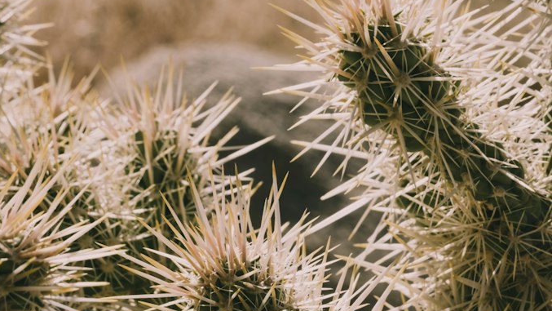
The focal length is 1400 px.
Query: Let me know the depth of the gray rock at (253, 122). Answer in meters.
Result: It's 2.568 m away.
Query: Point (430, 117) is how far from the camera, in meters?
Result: Looks like 1.622 m.
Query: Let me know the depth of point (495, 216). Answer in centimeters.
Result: 164.2 cm.
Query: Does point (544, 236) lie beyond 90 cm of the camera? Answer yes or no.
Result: Yes
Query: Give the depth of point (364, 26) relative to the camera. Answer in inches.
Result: Depth: 64.0 in.
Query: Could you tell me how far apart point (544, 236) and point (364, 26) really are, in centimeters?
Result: ~32.5 cm
